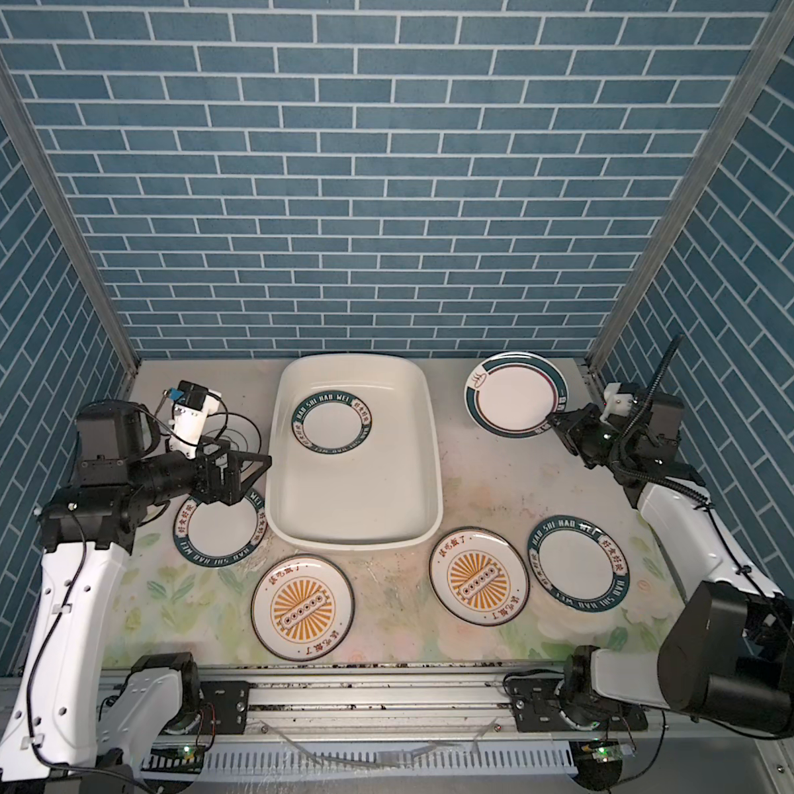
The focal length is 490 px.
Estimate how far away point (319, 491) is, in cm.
99.8
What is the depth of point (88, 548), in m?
0.452
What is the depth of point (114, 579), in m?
0.464
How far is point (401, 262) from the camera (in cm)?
105.6
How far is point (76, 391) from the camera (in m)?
1.024
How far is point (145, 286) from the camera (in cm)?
110.0
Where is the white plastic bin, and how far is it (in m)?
(385, 494), 0.994 m
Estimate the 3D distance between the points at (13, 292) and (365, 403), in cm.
70.5
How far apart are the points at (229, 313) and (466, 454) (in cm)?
63.9
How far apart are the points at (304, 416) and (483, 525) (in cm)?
44.7
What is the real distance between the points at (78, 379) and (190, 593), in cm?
51.6
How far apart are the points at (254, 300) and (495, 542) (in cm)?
73.6
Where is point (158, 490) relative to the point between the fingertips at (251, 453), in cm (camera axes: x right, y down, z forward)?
-8.5, 3.2, -12.2
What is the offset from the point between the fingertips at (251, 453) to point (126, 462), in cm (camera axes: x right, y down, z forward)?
-10.1, -0.7, -17.2
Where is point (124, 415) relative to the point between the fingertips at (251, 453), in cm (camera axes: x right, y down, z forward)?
-10.8, -5.8, -16.2
